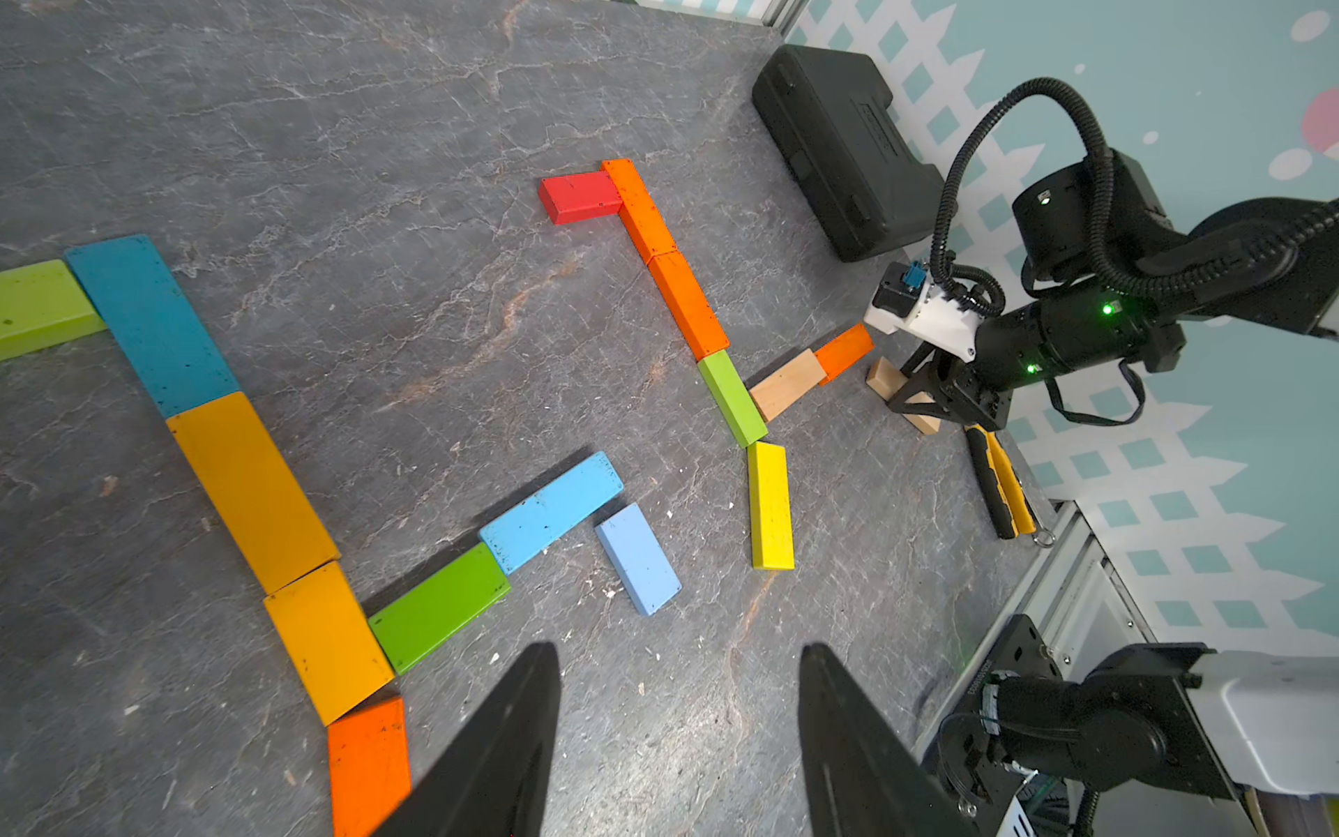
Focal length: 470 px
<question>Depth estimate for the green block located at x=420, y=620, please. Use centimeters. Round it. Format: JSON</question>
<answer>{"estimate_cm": 23}</answer>
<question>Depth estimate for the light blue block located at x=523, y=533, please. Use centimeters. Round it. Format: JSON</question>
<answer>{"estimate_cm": 27}</answer>
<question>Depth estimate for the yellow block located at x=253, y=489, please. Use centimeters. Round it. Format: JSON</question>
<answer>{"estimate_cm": 22}</answer>
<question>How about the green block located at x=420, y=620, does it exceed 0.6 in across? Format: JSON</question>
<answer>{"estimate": true}</answer>
